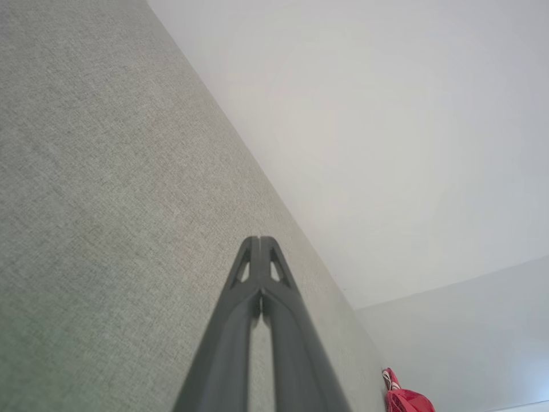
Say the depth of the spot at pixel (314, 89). 20.5 in
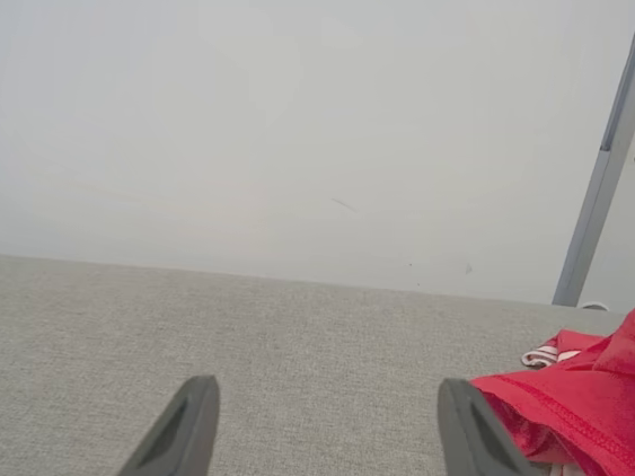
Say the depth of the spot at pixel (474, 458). 3.3 in
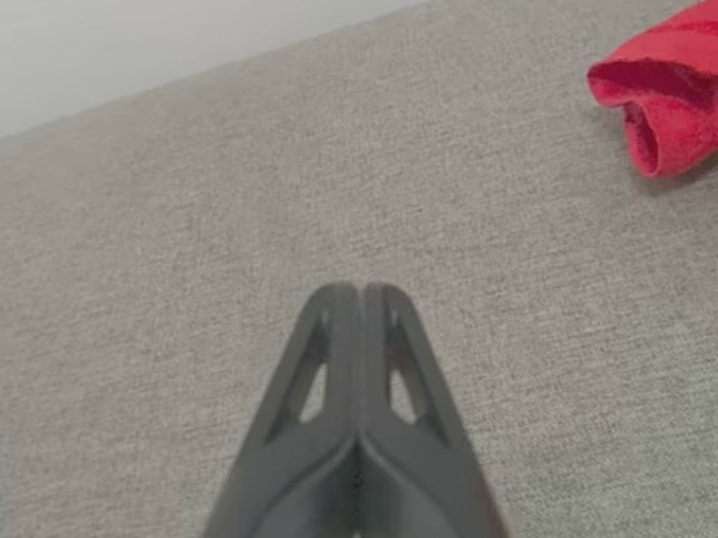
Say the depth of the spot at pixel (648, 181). 10.2 in
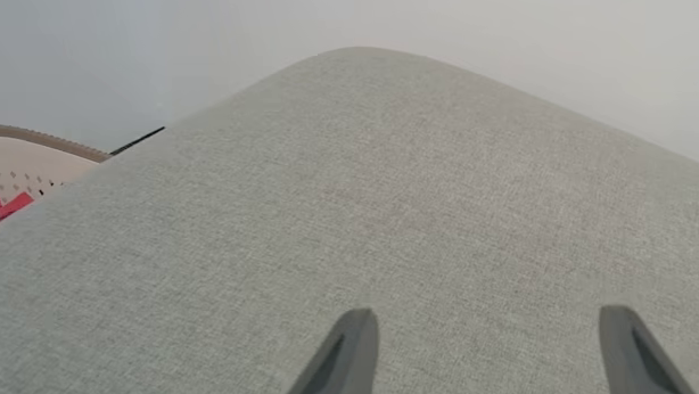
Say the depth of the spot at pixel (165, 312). 9.9 in
